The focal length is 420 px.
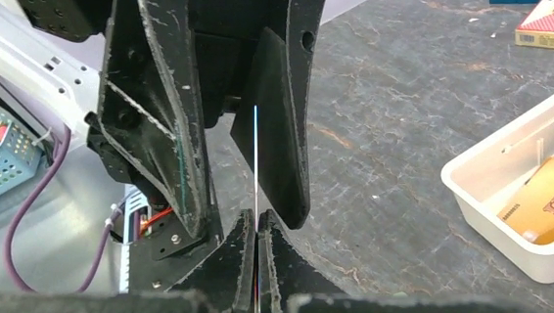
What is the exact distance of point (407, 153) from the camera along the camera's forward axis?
0.435m

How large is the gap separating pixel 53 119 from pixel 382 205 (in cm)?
56.9

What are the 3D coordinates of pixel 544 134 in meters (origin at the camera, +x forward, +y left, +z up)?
(0.345, -0.214, 0.017)

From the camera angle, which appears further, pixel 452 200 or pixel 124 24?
pixel 452 200

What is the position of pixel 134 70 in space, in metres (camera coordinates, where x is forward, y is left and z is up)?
(0.180, 0.061, 0.037)

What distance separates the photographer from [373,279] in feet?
1.162

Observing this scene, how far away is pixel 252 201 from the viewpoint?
47.4 centimetres

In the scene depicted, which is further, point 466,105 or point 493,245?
point 466,105

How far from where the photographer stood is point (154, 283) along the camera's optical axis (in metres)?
0.438

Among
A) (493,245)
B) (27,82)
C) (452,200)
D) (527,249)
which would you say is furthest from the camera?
(27,82)

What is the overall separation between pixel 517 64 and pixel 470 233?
218 millimetres

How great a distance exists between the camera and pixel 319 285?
0.082 m

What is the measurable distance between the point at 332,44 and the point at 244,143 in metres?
0.485

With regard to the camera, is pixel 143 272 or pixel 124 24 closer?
pixel 124 24

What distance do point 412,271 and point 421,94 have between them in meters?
0.222

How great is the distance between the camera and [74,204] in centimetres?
62.2

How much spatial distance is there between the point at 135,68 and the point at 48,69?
0.286 m

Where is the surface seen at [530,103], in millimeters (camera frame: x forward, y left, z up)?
(415, -244, 51)

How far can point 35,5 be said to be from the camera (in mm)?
271

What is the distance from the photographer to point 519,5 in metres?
0.523

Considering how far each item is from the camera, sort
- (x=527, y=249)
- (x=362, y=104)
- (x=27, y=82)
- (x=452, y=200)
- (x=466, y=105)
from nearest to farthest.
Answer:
(x=527, y=249), (x=452, y=200), (x=27, y=82), (x=466, y=105), (x=362, y=104)

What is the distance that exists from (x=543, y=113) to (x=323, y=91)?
279 millimetres

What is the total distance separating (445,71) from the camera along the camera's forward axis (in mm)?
494
